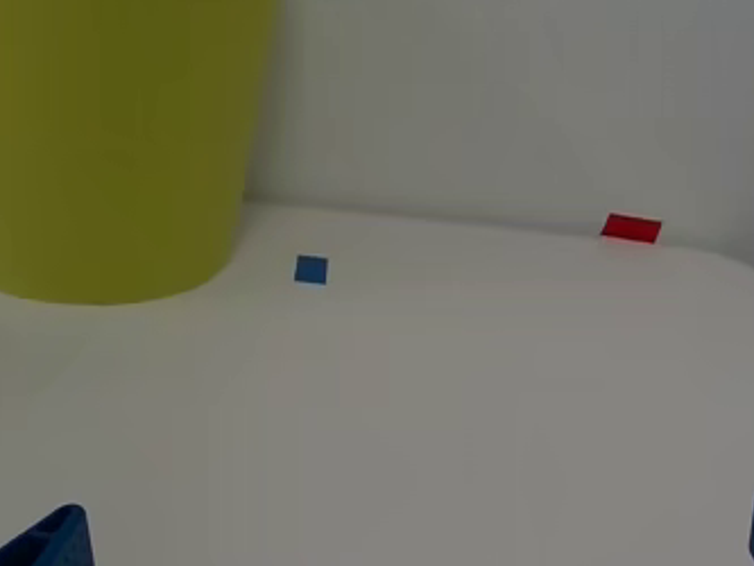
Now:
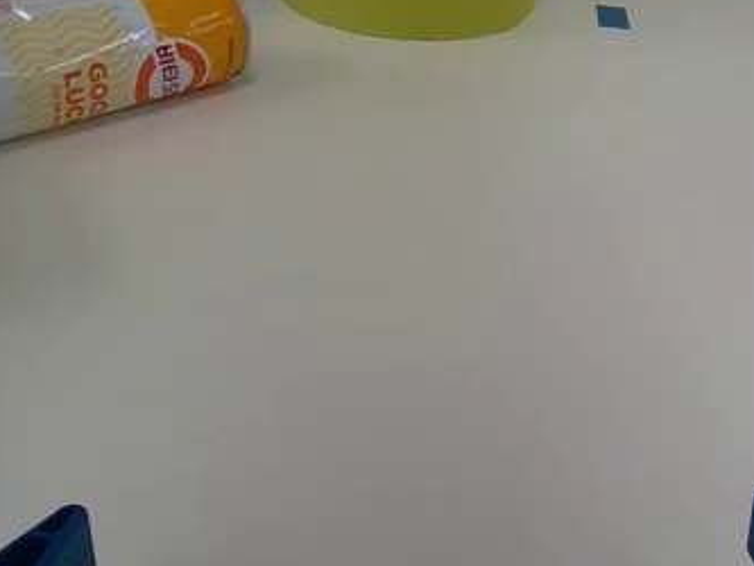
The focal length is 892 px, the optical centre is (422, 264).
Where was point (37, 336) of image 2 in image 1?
out of view
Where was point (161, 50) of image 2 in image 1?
out of view
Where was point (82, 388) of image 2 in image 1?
out of view
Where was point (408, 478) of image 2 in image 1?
out of view
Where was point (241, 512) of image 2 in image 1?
out of view
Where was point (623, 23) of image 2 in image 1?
[325, 276]
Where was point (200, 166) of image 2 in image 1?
out of view
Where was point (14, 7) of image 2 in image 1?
out of view
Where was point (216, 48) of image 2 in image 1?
out of view
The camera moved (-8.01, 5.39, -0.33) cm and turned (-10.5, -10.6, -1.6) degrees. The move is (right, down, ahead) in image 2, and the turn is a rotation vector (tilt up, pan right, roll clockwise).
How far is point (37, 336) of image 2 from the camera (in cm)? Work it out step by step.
Match in image 1: out of view, so can't triangulate
Estimated depth ≈ 27.1 cm
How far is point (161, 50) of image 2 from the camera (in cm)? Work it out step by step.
Match in image 1: out of view, so can't triangulate
Estimated depth ≈ 37.5 cm
